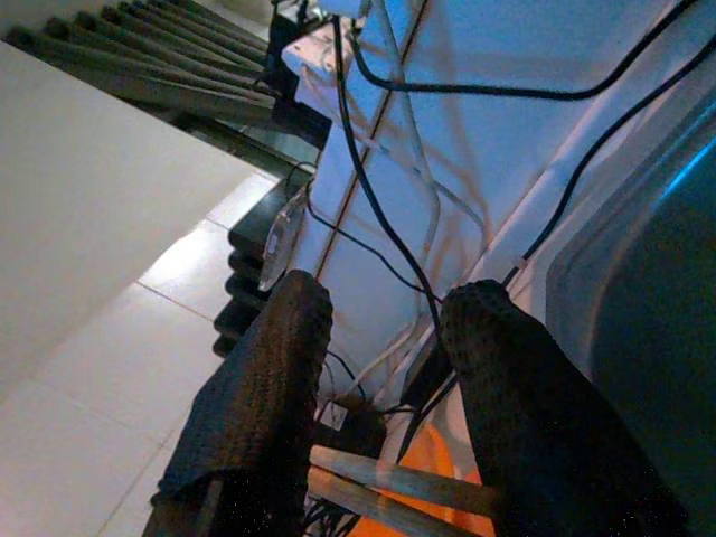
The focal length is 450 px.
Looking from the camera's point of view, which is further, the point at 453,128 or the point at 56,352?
the point at 56,352

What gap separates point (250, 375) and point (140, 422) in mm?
921

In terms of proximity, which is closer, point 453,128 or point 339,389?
point 453,128

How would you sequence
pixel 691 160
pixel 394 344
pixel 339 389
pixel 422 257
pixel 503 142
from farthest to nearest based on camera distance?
pixel 339 389, pixel 394 344, pixel 422 257, pixel 503 142, pixel 691 160

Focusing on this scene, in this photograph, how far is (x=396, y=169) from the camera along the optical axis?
0.424m

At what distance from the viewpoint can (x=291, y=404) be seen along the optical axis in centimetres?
6.5

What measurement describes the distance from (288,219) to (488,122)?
226mm

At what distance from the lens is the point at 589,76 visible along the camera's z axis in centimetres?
33.4

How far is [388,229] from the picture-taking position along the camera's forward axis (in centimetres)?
39.2

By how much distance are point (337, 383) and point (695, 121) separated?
570 mm

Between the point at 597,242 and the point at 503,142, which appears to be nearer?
the point at 597,242

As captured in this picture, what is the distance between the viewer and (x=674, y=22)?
0.946ft

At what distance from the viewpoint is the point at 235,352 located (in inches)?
2.89

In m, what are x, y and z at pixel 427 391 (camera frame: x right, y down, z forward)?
(0.087, 0.149, 0.517)

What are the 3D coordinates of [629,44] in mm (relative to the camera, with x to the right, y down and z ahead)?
(197, -156, 313)

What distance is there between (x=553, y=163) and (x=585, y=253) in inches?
3.82

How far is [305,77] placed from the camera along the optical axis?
407 millimetres

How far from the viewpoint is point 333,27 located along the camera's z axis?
37.2cm

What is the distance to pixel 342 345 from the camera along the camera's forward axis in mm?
636

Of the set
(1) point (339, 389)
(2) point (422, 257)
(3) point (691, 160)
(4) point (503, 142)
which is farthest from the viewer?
(1) point (339, 389)

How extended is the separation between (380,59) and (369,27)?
25 mm

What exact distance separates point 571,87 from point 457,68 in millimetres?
89

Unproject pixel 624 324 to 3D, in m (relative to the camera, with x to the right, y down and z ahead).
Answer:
(0.171, 0.039, 0.276)
